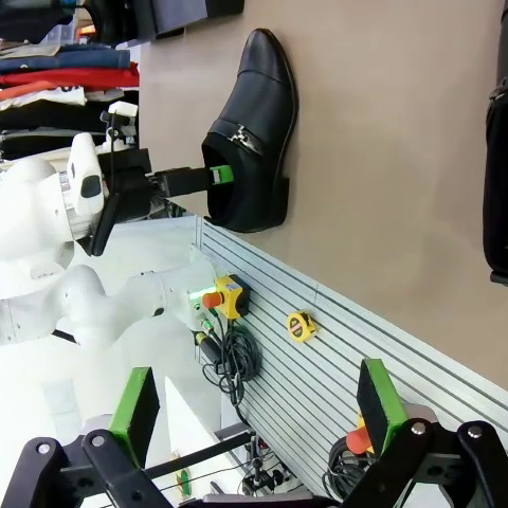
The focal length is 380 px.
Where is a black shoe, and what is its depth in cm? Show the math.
Position in the image: (247, 140)
Edges: (212, 126), (290, 134)
Apparent size = sqrt((290 - 212)**2 + (134 - 126)**2) = 78 px
Actual size ~ 10.0 cm
Depth = focal length * actual size / apparent size = 380 * 10.0 / 78 = 48.7 cm
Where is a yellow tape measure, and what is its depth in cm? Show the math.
Position in the image: (301, 327)
Edges: (294, 313), (307, 340)
Apparent size = sqrt((307 - 294)**2 + (340 - 313)**2) = 30 px
Actual size ~ 5.7 cm
Depth = focal length * actual size / apparent size = 380 * 5.7 / 30 = 72.2 cm
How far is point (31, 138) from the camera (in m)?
1.549
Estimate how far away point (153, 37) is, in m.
0.664
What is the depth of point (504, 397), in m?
0.402
